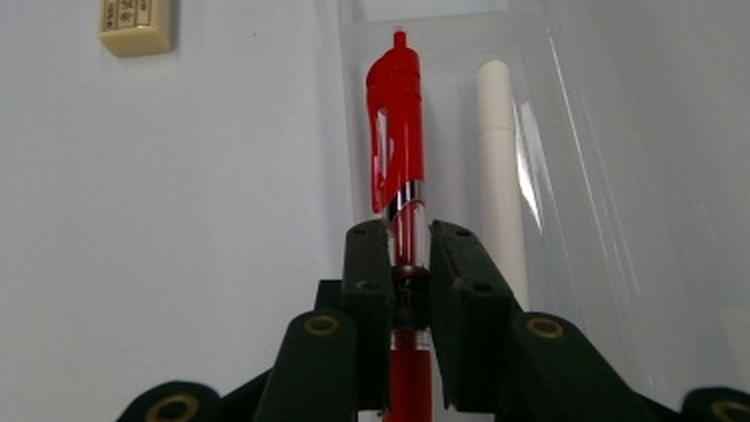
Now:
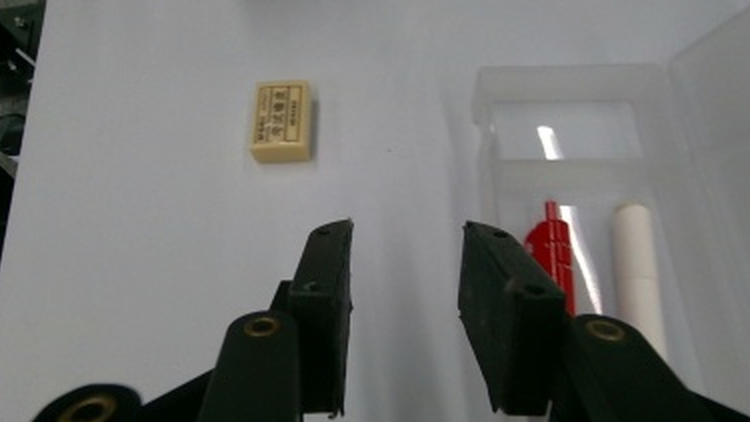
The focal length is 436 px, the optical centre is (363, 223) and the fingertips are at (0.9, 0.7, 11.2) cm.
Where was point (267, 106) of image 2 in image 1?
out of view
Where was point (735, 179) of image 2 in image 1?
[585, 22]
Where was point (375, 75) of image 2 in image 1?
out of view
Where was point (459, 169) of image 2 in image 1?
[325, 48]
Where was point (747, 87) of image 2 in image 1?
out of view
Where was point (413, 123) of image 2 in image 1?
[278, 4]
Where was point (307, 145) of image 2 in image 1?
[164, 32]
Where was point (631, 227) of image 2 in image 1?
[489, 82]
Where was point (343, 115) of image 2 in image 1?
[205, 2]
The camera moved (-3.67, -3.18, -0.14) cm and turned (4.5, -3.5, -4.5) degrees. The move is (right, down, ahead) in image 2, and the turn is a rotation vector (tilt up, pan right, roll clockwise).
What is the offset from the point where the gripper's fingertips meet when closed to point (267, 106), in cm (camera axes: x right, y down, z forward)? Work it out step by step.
Same point in image 1: out of view, so can't triangulate
Estimated depth ≈ 17.8 cm
Right of the camera = (x - centre x) * depth / focal length = (267 - 363) * 17.8 / 436 = -3.9 cm
Down from the camera = (y - centre y) * depth / focal length = (106 - 223) * 17.8 / 436 = -4.8 cm
Offset = (right, down, depth) - fingertips = (-3.9, -4.8, 17.8) - (0.9, 0.7, 11.2) = (-4.8, -5.5, 6.6) cm
Between the fingers? no
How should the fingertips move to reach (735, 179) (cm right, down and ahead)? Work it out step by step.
Same point in image 1: (585, 22)
Lens distortion: small
With the camera's turn undone = (585, 22) rotated by (-4.5, 3.5, 4.5) degrees = (626, 75)
Disparity in x = 626 - 735 = -109 px
Pixels from centre = 626 - 363 = 263 px
Depth = (focal length * move right - pixels from centre * move ahead) / disparity = (436 * (-3.67) - 263 * (-0.14)) / (-109) = (-1600.12 - (-36.82)) / (-109) = -1563.3 / (-109) = 14.3 cm
Right of the camera = (x - centre x) * depth / focal length = (735 - 363) * 14.3 / 436 = 12.2 cm
Down from the camera = (y - centre y) * depth / focal length = (179 - 223) * 14.3 / 436 = -1.4 cm
Offset = (right, down, depth) - fingertips = (12.2, -1.4, 14.3) - (0.9, 0.7, 11.2) = (11.3, -2.1, 3.1) cm
Between the fingers? no
